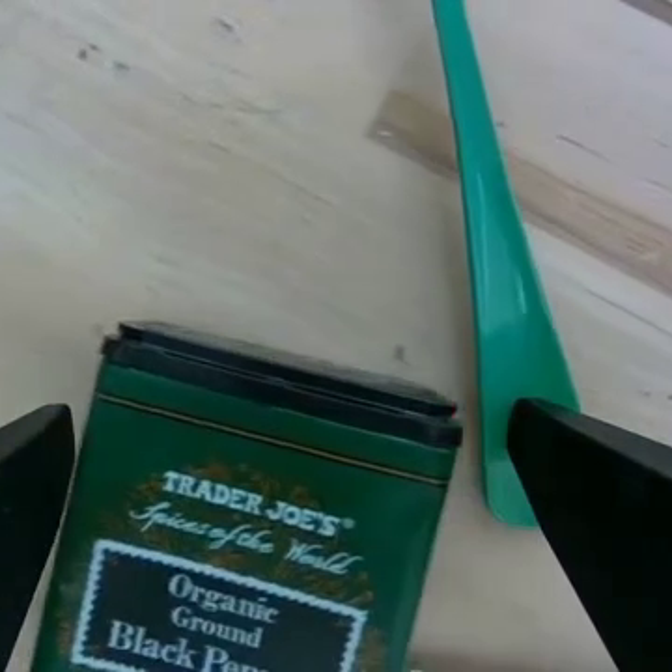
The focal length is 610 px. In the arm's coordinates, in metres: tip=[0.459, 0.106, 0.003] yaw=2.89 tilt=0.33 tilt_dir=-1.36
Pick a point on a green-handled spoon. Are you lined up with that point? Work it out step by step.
Green-handled spoon: pixel (499, 336)
Where the gripper would land: (309, 437)
Gap right in the image: about 0.035 m
Gap up in the image: about 0.018 m
Image right, in the arm's axes = (cos(yaw), sin(yaw)) = (cos(2.89), sin(2.89)) = (-0.969, 0.249)
Image up, in the arm's axes = (-sin(yaw), cos(yaw)) = (-0.249, -0.969)
Move = gap right * image right + gap up * image up = 0.035 * (-0.969, 0.249) + 0.018 * (-0.249, -0.969) = (-0.038, -0.009) m
Target = tip + move = (0.459, 0.106) + (-0.038, -0.009) = (0.421, 0.097) m
Distance to move = sqrt((-0.038)^2 + (-0.009)^2) = 0.039 m
Lined up (within 0.02 m)? 0.039 >= 0.02, so no
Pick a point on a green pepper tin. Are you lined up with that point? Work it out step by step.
Green pepper tin: pixel (245, 514)
Where the gripper would land: (309, 437)
Gap right in the image: about -0.008 m
Gap up in the image: about -0.008 m
Image right, in the arm's axes = (cos(yaw), sin(yaw)) = (cos(2.89), sin(2.89)) = (-0.969, 0.249)
Image up, in the arm's axes = (-sin(yaw), cos(yaw)) = (-0.249, -0.969)
Move = gap right * image right + gap up * image up = -0.008 * (-0.969, 0.249) + (-0.008) * (-0.249, -0.969) = (0.010, 0.006) m
Target = tip + move = (0.459, 0.106) + (0.010, 0.006) = (0.469, 0.112) m
Distance to move = sqrt(0.010^2 + 0.006^2) = 0.012 m
Lined up (within 0.02 m)? 0.012 < 0.02, so yes
